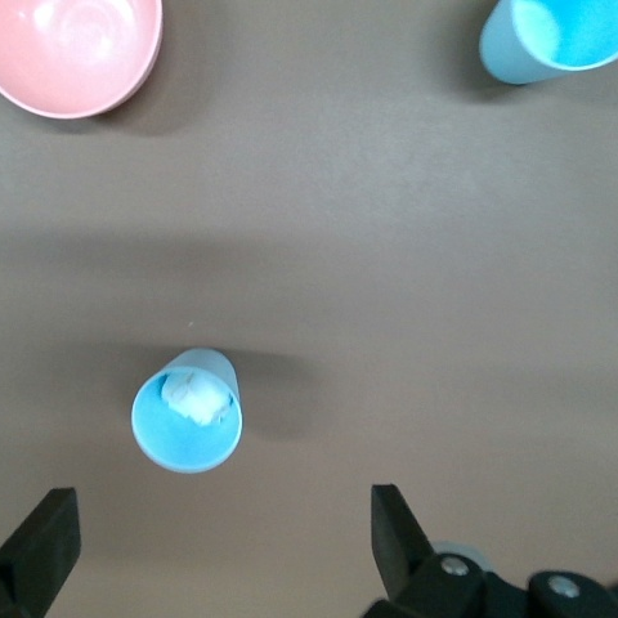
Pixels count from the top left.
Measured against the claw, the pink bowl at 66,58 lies left.
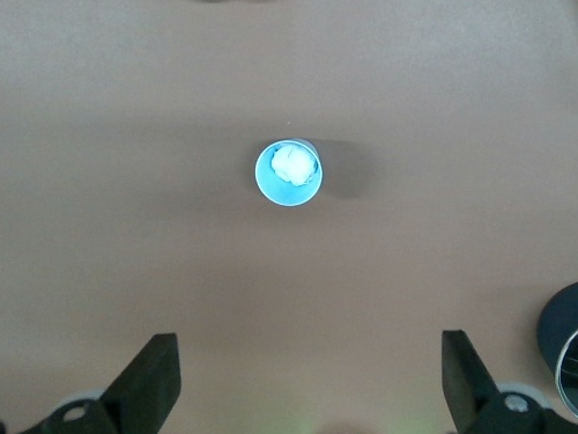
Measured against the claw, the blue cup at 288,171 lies left.
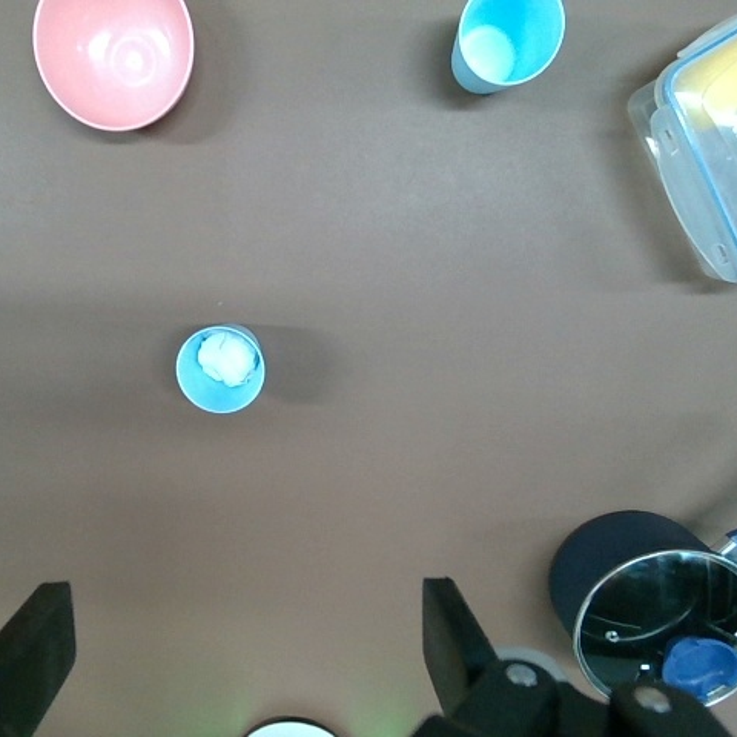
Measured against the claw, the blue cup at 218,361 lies left.
